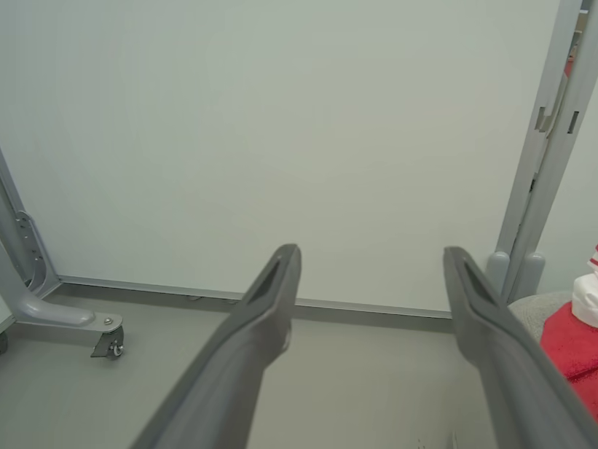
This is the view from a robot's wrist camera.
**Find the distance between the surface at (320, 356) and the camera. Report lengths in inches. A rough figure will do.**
Maybe 29 inches.

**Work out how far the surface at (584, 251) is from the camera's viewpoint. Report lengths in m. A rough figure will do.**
Maybe 0.58 meters.

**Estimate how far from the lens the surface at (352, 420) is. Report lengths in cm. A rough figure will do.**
Approximately 60 centimeters.

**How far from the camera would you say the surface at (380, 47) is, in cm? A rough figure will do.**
That's 52 centimeters.

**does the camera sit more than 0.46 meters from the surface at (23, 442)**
yes

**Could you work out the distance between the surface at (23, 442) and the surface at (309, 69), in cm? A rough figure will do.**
Looks like 75 centimeters.

